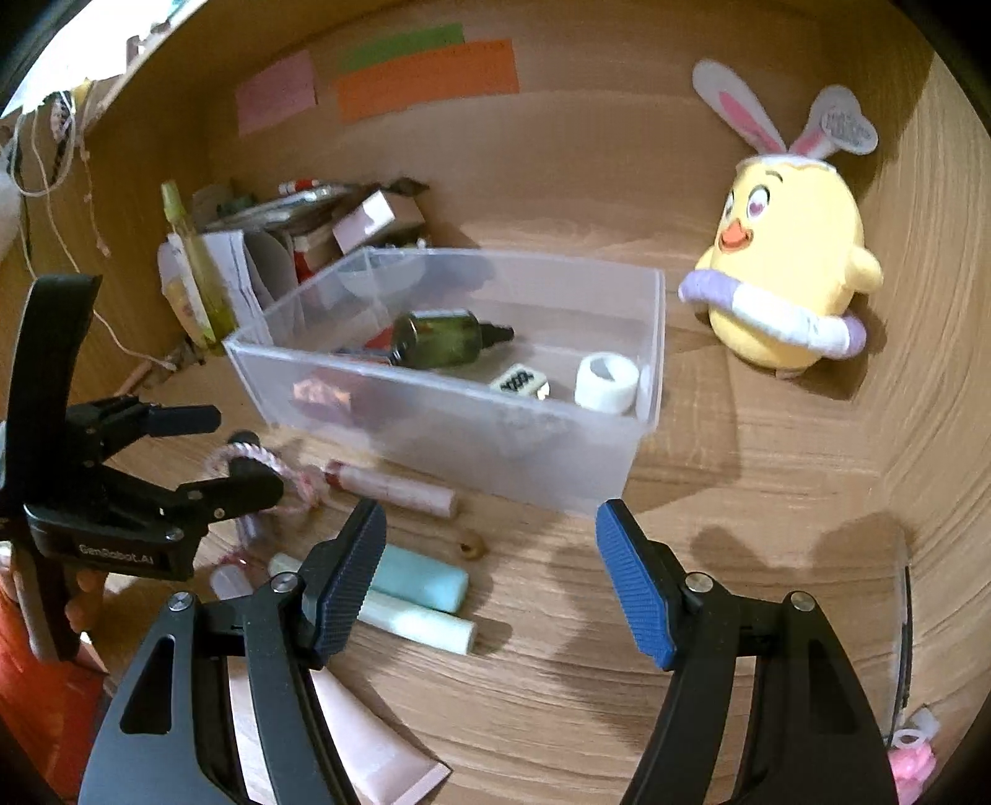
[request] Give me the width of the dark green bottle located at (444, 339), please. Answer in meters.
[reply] The dark green bottle located at (444, 339): about 0.039 m.
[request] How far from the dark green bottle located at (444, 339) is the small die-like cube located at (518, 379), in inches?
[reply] Straight line: 2.2 in.
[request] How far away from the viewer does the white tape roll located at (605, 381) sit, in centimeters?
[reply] The depth is 21.9 cm.
